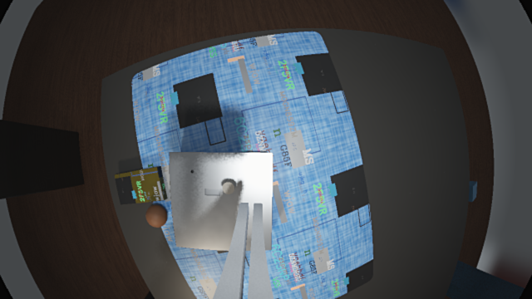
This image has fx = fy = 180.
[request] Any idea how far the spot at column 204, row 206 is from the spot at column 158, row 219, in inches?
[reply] Approx. 3 inches.
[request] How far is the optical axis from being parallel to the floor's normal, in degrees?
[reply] Approx. 6°.
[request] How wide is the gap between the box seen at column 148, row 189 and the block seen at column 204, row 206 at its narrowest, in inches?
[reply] Approx. 1 inch.
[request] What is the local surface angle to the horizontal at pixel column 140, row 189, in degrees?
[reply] Approx. 0°.
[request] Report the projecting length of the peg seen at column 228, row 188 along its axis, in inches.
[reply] Approx. 1 inch.
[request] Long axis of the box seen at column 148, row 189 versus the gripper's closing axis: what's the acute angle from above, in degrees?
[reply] Approx. 10°.
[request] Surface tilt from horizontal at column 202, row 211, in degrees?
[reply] Approx. 0°.
